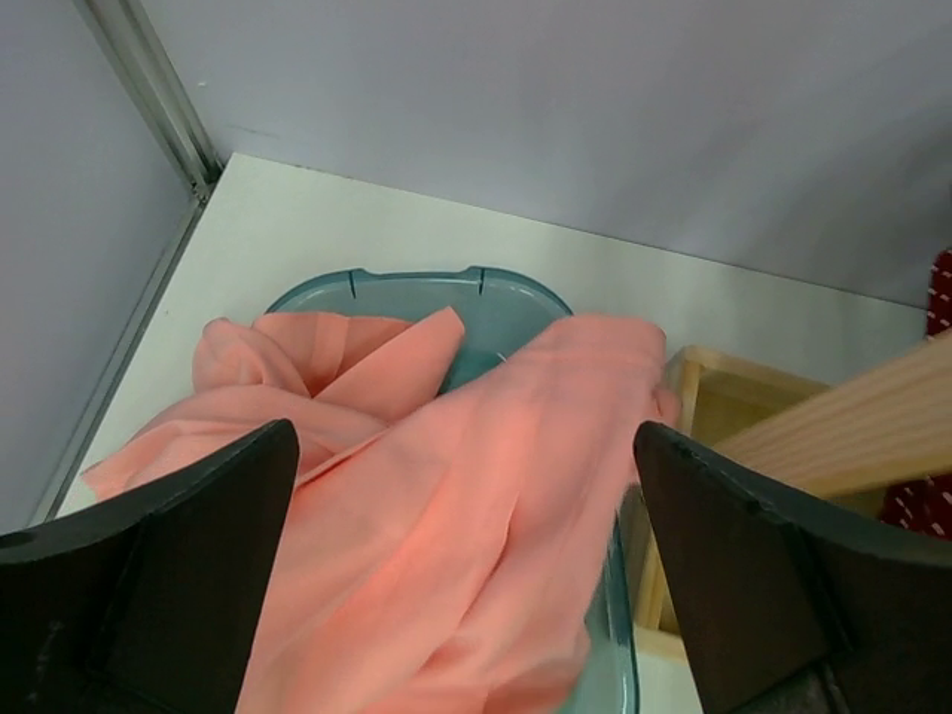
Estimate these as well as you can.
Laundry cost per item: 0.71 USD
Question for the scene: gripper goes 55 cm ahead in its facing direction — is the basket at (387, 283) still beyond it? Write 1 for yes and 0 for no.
0
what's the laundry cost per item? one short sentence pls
The laundry cost is 0.71 USD per item.
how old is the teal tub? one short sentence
I can't tell the tub's age from a photo.
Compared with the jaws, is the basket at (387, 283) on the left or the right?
Left.
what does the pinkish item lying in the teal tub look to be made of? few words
soft fabric
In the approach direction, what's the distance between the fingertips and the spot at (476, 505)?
9.1 cm.
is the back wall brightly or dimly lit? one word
Dimly
